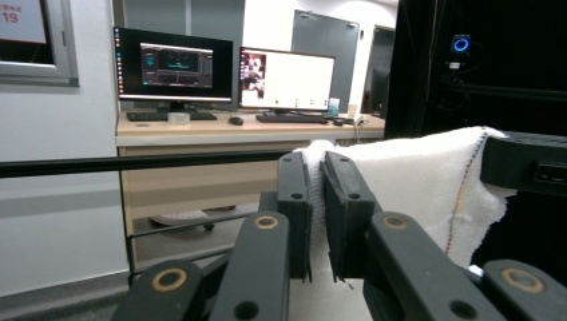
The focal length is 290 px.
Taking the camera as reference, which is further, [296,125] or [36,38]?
[296,125]

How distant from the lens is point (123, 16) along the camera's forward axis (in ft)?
5.120

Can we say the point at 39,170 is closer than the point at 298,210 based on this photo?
No

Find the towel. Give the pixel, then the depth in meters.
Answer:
(413,181), 0.125 meters

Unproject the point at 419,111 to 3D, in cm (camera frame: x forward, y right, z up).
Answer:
(144.7, 67.7, 24.6)

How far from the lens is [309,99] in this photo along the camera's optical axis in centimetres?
190.5

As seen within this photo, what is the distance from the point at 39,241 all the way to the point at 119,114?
639 millimetres

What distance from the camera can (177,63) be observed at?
1.564 m

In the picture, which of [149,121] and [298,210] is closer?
[298,210]

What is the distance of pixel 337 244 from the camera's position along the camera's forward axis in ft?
0.266

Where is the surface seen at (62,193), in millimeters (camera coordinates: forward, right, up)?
(1138, -877, -128)

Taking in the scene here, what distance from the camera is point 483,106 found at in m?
1.359

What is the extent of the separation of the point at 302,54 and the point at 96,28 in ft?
3.629

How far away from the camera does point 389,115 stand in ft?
4.821

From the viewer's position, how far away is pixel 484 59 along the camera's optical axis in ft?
4.381

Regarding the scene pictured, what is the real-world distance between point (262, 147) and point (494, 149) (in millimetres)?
1361

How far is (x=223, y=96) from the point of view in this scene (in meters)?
1.736

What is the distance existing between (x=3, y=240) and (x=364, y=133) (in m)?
1.747
